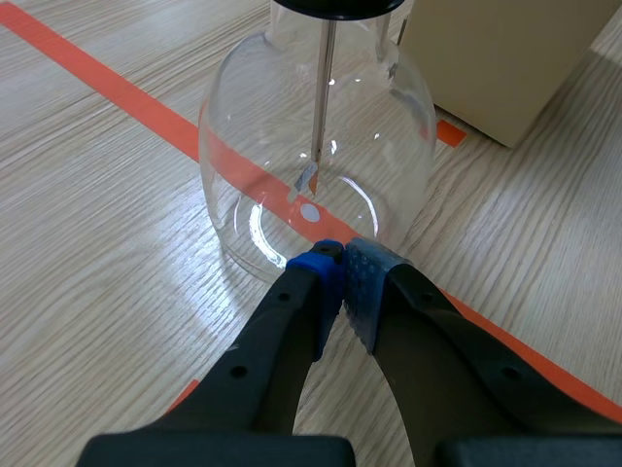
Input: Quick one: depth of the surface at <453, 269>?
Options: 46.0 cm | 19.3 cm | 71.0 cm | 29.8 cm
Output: 19.3 cm
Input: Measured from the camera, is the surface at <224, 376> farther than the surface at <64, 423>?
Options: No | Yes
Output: No
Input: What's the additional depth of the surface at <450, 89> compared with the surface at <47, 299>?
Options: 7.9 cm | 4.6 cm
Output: 7.9 cm
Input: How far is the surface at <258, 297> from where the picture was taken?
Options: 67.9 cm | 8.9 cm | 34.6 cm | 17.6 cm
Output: 17.6 cm
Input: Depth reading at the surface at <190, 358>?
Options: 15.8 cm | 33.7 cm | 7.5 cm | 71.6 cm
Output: 15.8 cm
